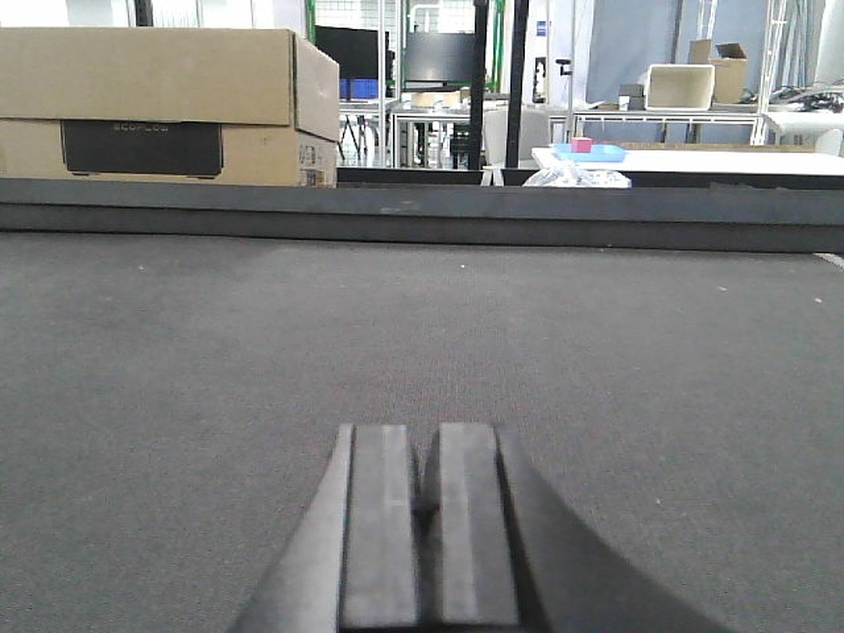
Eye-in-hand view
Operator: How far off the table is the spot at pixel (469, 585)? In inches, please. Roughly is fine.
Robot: 7 in
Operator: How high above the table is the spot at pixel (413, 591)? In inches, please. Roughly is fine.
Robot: 7 in
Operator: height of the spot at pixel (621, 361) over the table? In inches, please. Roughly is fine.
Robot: 0 in
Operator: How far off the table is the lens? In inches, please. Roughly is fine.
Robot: 9 in
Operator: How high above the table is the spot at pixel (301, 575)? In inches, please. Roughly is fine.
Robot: 7 in
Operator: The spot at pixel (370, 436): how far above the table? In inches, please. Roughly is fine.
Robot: 7 in
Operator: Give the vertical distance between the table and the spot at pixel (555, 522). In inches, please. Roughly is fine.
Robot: 7 in
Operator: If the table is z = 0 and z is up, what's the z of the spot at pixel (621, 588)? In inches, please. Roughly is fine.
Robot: 7 in
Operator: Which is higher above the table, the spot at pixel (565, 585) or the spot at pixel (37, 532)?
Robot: the spot at pixel (565, 585)
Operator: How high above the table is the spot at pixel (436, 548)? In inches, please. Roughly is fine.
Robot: 7 in
